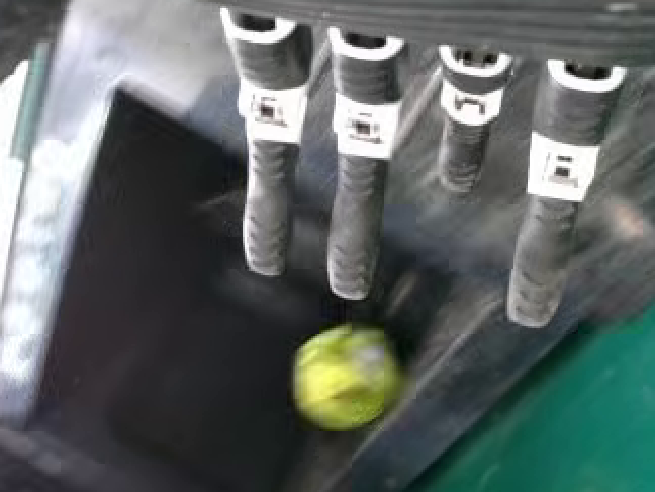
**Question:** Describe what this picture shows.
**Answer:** A blurry close-up shows dark robot fingers with white bands above a yellow-green ball-like object, with a black area behind it and a green surface in the lower right corner.

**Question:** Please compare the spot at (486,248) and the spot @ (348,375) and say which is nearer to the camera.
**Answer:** spot at (486,248)

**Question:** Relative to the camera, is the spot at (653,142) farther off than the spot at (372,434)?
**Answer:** No

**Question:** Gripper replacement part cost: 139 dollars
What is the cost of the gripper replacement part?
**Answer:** The gripper replacement part costs 139 dollars.

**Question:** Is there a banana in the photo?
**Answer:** No, there is no banana in the photo.

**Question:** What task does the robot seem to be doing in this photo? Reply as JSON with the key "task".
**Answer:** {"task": "reaching for or releasing a small round object"}

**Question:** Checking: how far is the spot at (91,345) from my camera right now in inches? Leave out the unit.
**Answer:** 19.7

